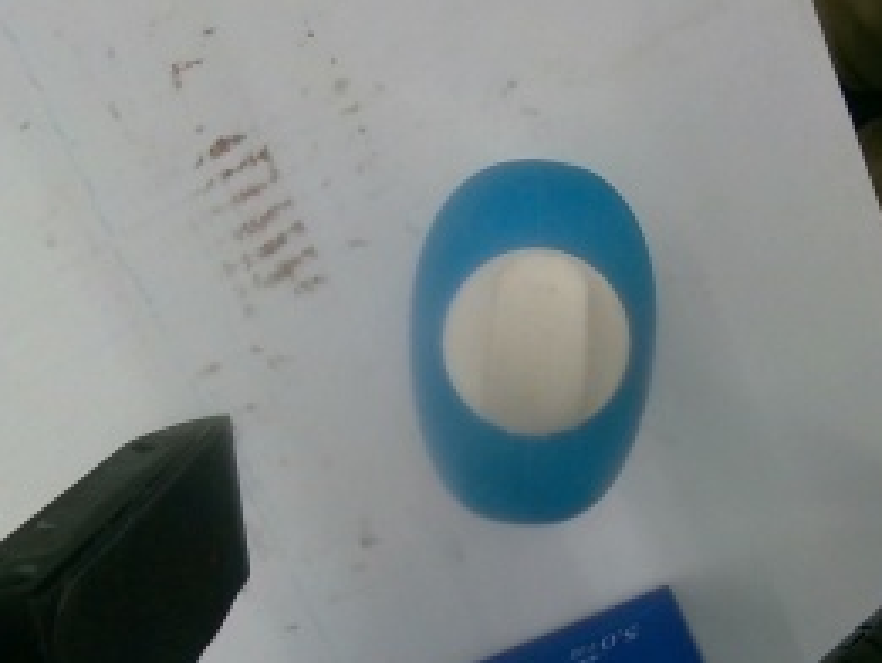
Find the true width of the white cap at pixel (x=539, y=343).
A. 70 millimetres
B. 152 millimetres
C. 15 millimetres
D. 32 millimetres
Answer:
D.
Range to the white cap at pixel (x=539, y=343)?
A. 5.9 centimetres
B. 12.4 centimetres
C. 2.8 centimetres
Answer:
B.
